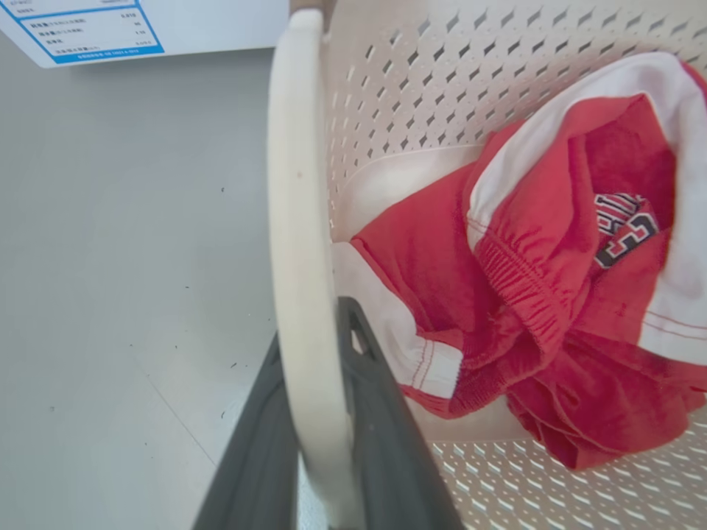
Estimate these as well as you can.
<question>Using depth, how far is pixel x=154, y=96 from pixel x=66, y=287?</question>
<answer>5.8 inches.</answer>
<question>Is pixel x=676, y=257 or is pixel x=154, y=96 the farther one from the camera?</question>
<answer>Pixel x=154, y=96.</answer>
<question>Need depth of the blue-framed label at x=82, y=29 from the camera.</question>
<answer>7.8 inches.</answer>
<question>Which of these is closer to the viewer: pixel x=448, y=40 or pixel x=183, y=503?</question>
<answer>Pixel x=448, y=40.</answer>
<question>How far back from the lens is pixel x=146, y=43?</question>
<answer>8.6 inches.</answer>
